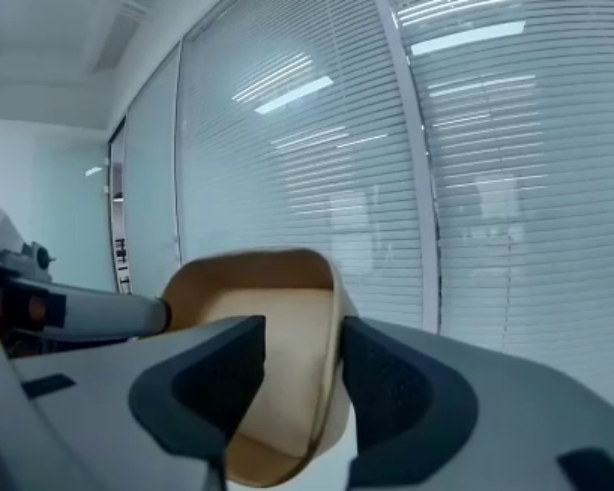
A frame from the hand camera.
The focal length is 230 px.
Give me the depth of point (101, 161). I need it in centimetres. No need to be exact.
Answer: 214 cm
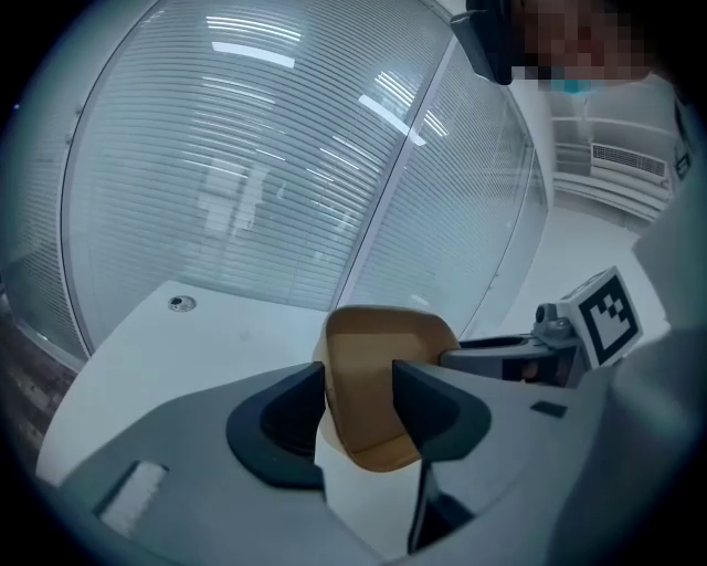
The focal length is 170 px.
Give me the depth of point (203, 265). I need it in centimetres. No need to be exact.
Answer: 36 cm
